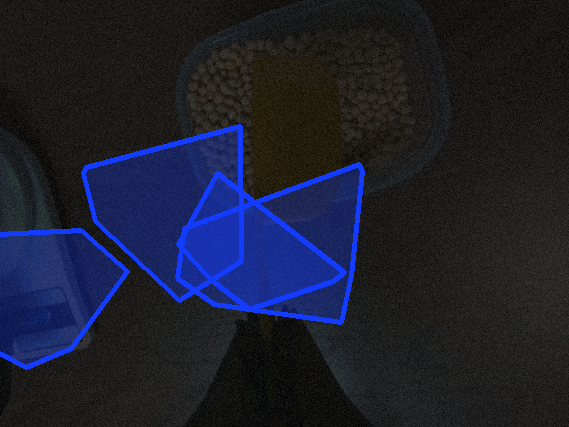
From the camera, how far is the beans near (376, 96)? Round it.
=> 26 centimeters
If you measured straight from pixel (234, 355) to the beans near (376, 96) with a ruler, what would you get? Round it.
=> 22 centimeters
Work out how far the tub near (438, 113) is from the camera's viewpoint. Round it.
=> 23 centimeters
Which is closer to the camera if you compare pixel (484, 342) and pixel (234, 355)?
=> Pixel (234, 355)
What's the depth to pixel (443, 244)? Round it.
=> 31 centimeters
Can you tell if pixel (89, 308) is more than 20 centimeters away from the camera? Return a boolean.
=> True
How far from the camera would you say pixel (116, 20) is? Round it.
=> 31 centimeters
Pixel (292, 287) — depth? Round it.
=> 32 centimeters
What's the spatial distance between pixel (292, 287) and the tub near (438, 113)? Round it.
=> 17 centimeters
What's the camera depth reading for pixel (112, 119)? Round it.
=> 32 centimeters
